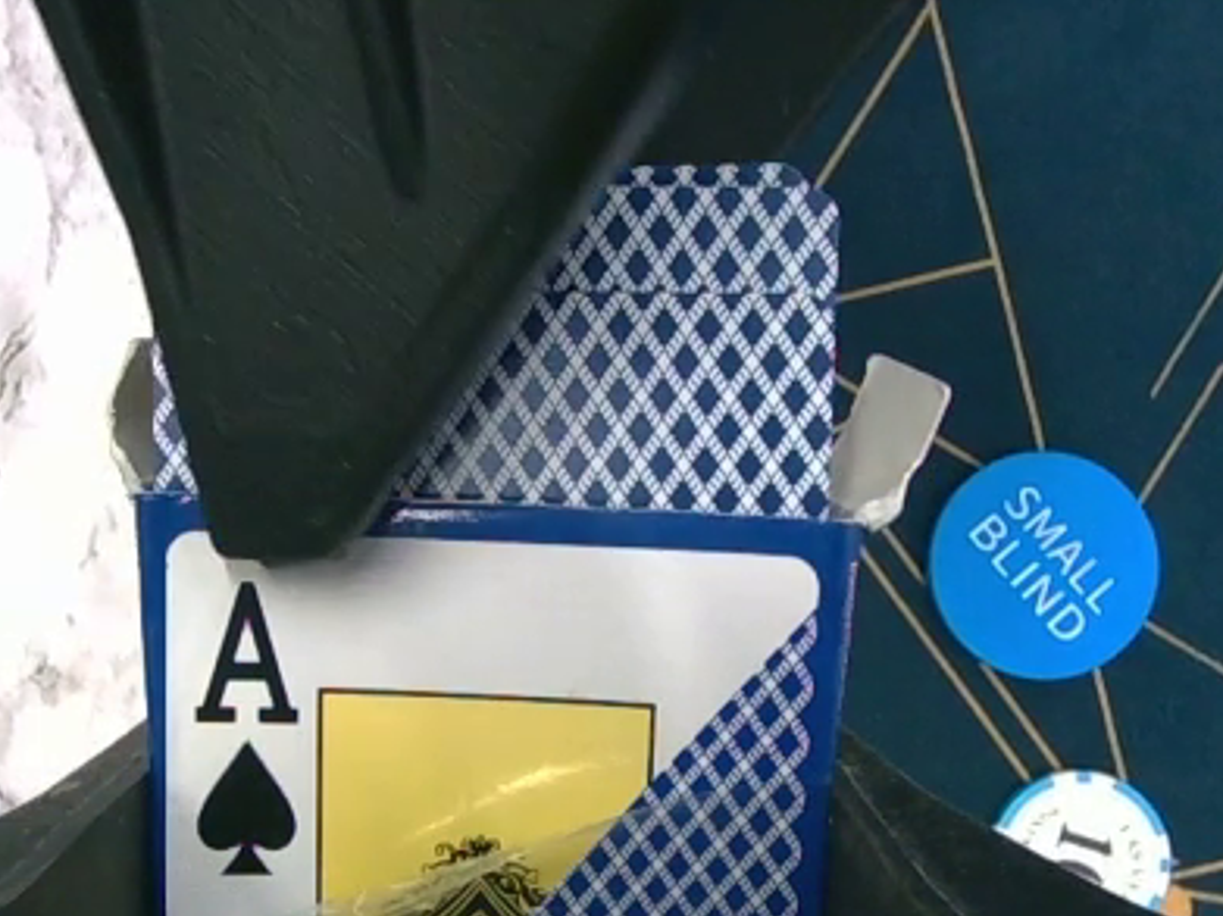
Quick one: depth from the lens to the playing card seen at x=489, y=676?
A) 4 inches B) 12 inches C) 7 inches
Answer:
A
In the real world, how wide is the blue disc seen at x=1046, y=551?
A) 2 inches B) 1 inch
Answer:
A
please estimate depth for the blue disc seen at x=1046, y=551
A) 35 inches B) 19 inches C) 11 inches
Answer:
C
